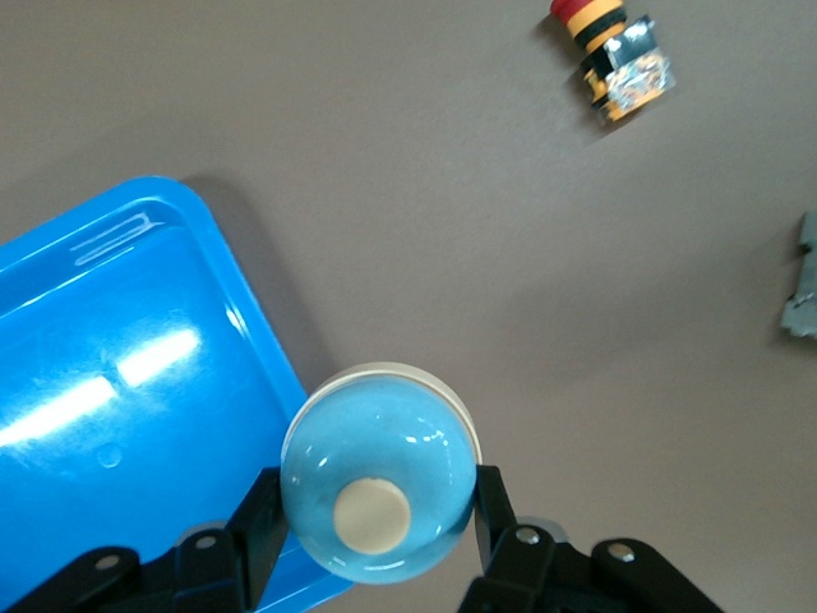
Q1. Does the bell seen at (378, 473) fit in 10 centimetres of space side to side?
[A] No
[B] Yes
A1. [B] Yes

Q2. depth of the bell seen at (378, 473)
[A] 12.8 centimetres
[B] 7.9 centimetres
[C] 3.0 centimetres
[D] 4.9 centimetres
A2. [A] 12.8 centimetres

